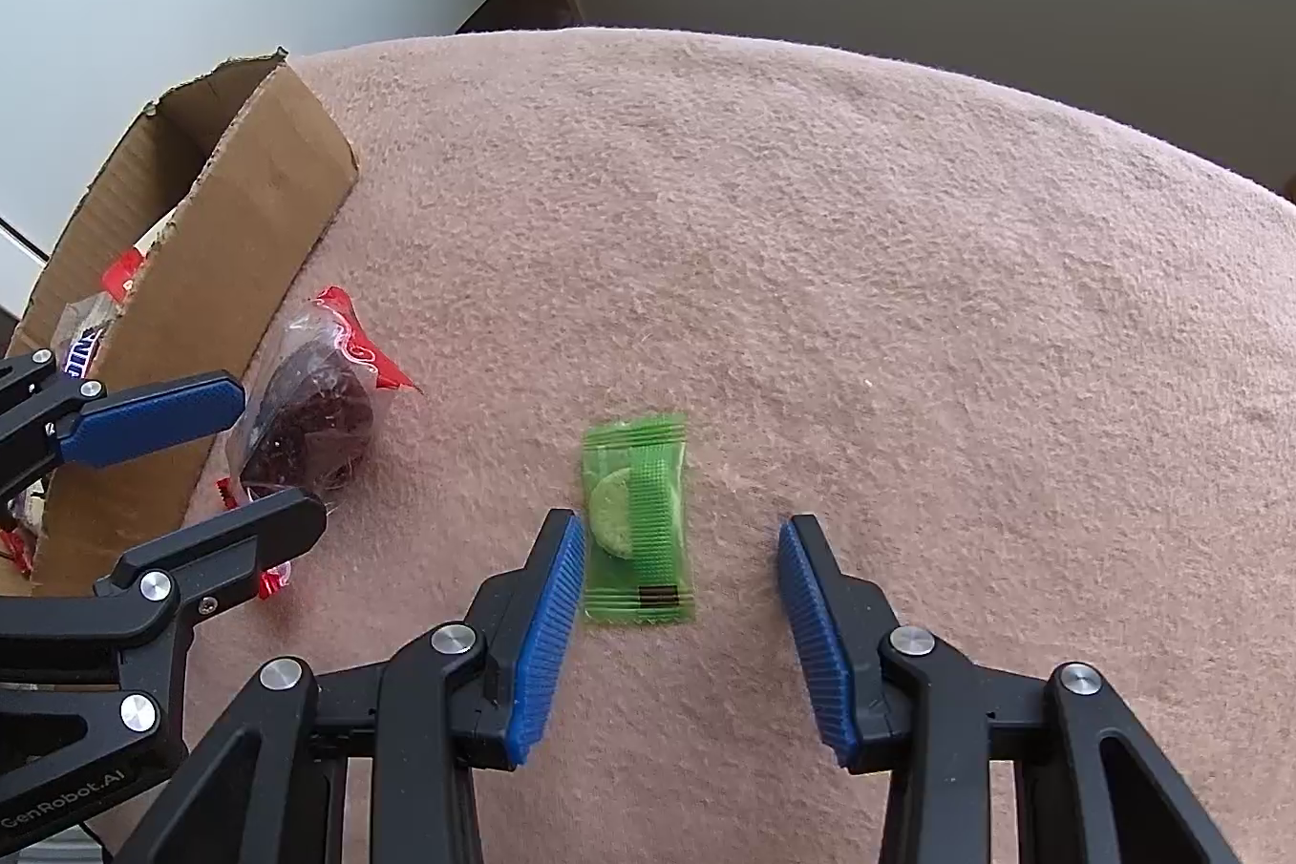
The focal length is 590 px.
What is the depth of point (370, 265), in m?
0.179
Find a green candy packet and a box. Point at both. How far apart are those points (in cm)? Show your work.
Green candy packet: pixel (640, 512), depth ≈ 12.9 cm
Box: pixel (224, 235), depth ≈ 14.8 cm
Offset in the image plane ≈ 16.0 cm
Depth offset = 14.8 − 12.9 = 1.9 cm
Straight-line distance = √(offset in the image plane² + depth offset²) = √(16.0² + 1.9²) = 16.1 cm
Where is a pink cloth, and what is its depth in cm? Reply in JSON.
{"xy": [960, 273], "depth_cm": 14.0}
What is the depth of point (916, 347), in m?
0.135
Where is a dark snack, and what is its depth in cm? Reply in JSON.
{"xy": [315, 416], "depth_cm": 13.0}
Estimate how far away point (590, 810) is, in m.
0.105
